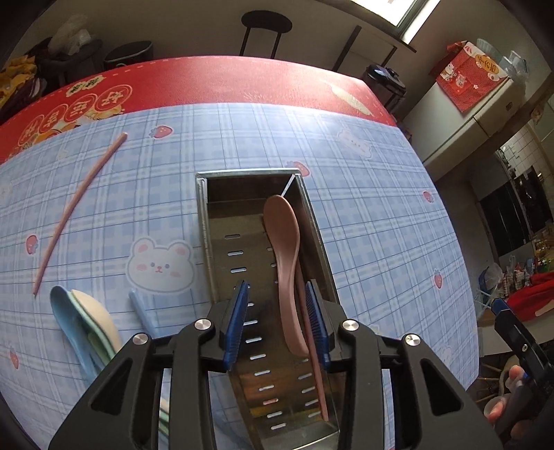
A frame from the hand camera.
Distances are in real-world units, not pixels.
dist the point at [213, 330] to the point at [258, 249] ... 12.4 centimetres
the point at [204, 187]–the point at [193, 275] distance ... 7.6 centimetres
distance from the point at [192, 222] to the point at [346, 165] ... 21.5 centimetres
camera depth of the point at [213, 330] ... 7.6 centimetres
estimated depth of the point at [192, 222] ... 19.1 centimetres
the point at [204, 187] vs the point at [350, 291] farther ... the point at [350, 291]
